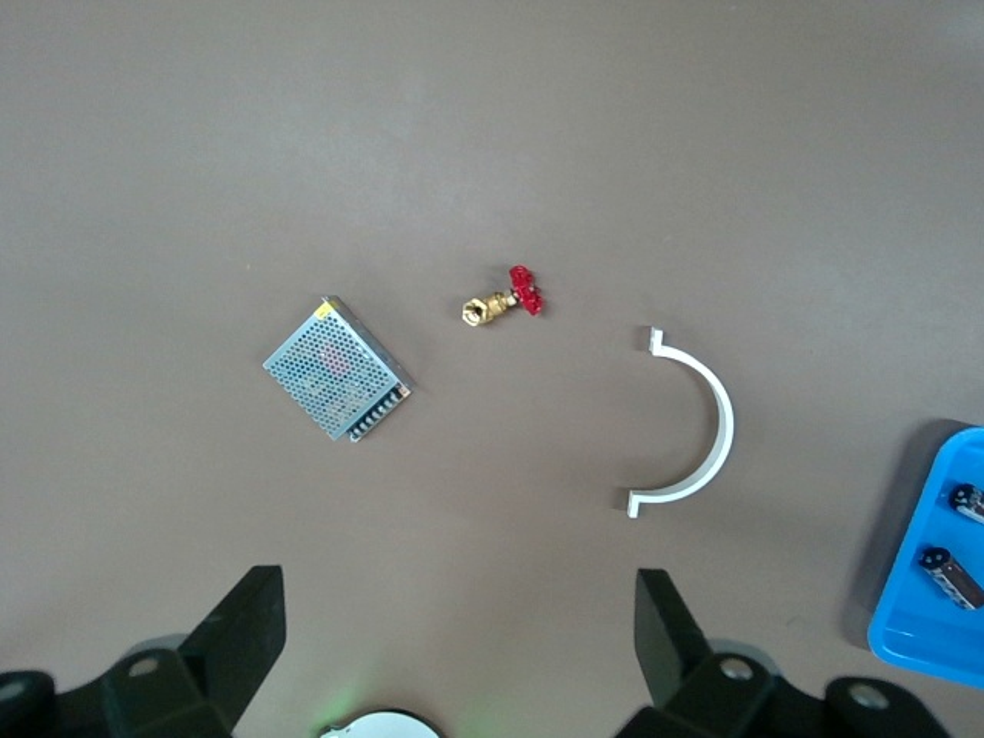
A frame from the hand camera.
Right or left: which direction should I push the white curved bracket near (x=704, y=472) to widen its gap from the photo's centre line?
right

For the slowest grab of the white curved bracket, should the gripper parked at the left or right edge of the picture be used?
left

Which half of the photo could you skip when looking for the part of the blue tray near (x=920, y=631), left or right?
left

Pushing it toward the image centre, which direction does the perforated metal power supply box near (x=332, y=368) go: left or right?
right

